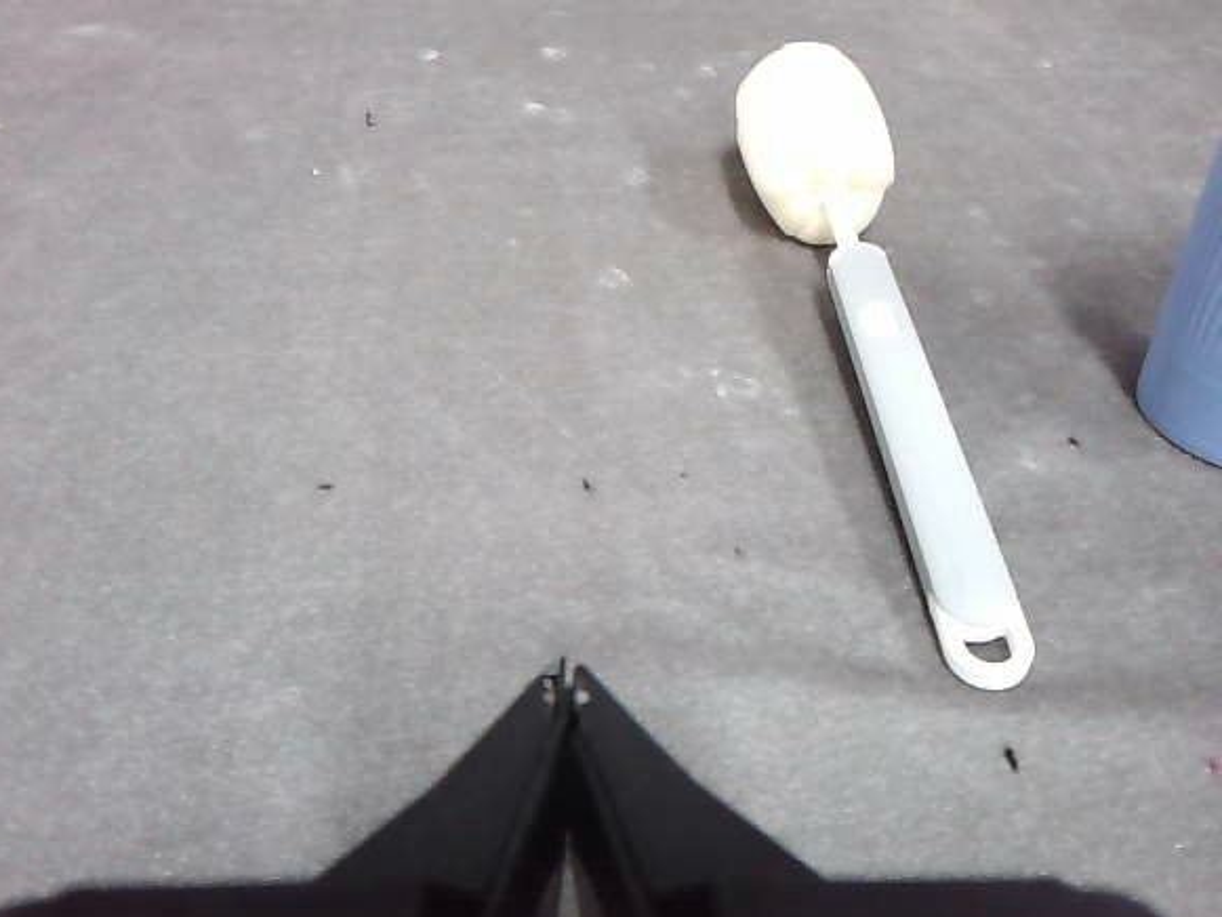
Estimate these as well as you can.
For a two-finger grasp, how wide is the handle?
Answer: 0.8 inches
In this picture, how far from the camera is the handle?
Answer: 9.2 inches
